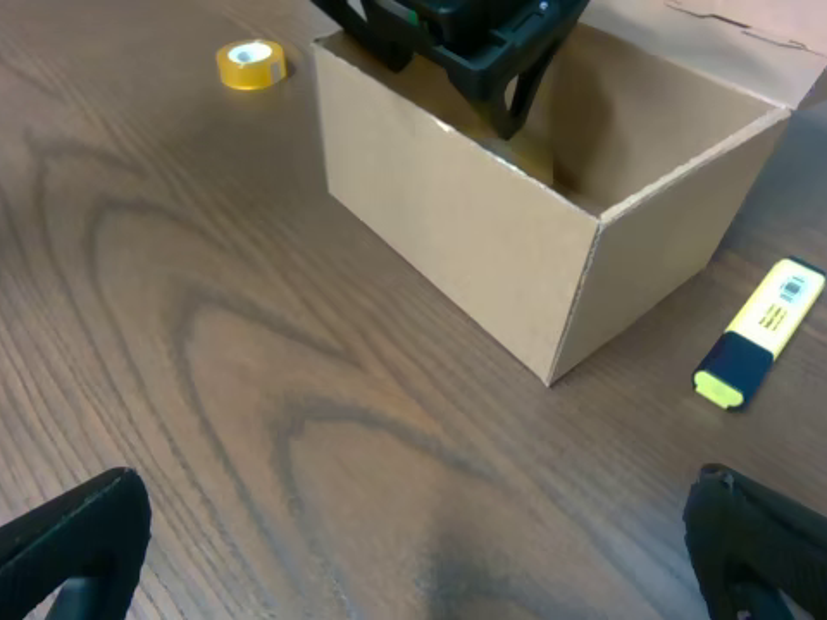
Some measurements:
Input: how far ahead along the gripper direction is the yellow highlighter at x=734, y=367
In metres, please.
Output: 0.149 m
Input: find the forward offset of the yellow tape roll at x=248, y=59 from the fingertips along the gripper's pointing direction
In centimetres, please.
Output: 42.2 cm
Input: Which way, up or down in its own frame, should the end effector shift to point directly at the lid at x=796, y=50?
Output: up
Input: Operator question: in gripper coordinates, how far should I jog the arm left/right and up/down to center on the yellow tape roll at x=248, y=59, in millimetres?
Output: 134 mm to the left; 67 mm up
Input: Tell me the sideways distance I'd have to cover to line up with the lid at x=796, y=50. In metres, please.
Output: 0.169 m to the right
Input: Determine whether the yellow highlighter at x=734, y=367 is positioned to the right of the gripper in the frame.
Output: yes
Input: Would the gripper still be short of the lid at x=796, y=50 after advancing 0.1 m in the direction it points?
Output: yes
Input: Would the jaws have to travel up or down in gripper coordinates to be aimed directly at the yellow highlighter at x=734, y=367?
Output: down
